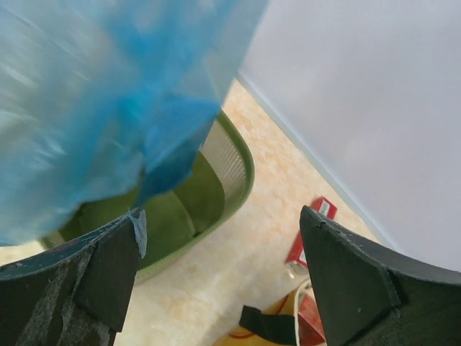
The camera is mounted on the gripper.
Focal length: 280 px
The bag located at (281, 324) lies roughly 24.8 centimetres from the fingertips.
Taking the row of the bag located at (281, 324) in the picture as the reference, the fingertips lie above it.
